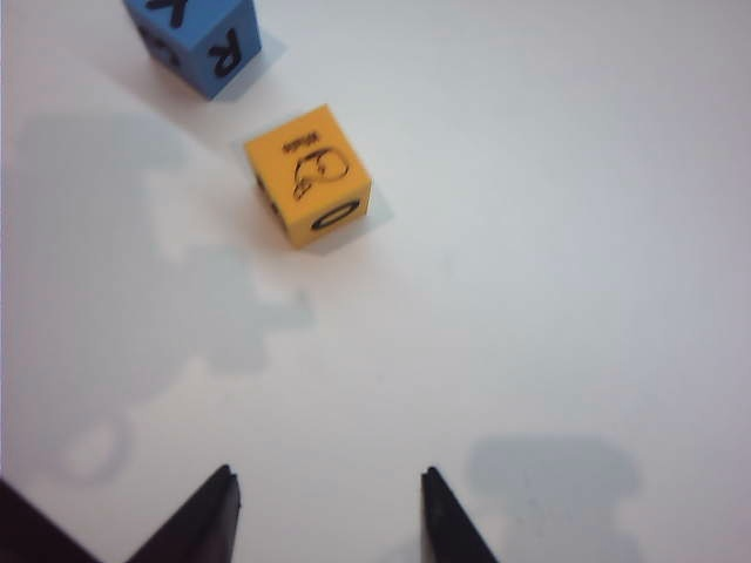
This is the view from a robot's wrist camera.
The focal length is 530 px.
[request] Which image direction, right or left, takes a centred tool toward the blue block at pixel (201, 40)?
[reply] left
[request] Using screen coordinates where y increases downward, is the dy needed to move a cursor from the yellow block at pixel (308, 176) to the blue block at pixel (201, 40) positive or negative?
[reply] negative
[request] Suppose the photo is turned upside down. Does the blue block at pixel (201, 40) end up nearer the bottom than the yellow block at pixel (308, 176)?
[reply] yes
